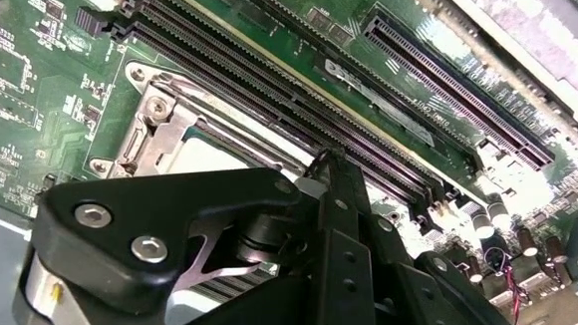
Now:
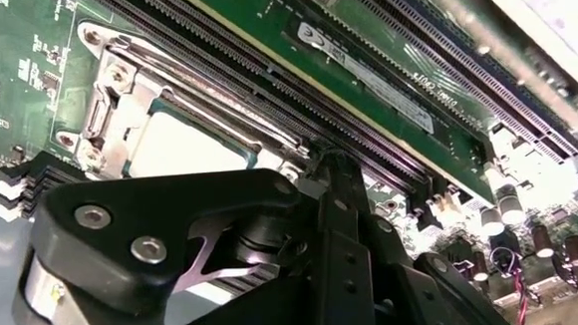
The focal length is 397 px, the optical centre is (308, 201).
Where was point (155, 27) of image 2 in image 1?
[197, 65]
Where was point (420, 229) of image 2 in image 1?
[423, 234]
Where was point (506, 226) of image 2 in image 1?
[495, 230]
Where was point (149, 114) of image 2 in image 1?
[183, 140]
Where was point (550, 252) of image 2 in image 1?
[535, 251]
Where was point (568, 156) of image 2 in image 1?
[543, 163]
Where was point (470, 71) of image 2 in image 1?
[461, 95]
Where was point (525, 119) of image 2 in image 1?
[507, 133]
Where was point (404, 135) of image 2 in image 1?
[411, 147]
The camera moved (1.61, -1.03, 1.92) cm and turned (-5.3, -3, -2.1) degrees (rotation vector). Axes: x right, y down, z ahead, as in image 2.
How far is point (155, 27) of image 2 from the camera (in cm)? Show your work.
In image 1: (197, 65)
Lens distortion: small
With the camera's turn undone = (197, 65) rotated by (5.3, 3, 2.1) degrees = (221, 21)
Disparity in x = 221 - 155 = 66 px
Pixels from centre = 221 - 308 = -87 px
Depth = (focal length * move right - pixels from centre * move ahead) / disparity = (397 * 1.61 - (-87) * 1.92) / 66 = (639.17 - (-167.04)) / 66 = 806.21 / 66 = 12.2 cm
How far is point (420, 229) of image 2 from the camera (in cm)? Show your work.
In image 1: (423, 234)
Lens distortion: small
With the camera's turn undone = (423, 234) rotated by (5.3, 3, 2.1) degrees = (445, 202)
Disparity in y = 202 - 229 = -27 px
Pixels from centre = 202 - 201 = 1 px
Depth = (focal length * move down - pixels from centre * move ahead) / disparity = (397 * (-1.03) - 1 * 1.92) / (-27) = (-408.91 - 1.92) / (-27) = -410.83 / (-27) = 15.2 cm
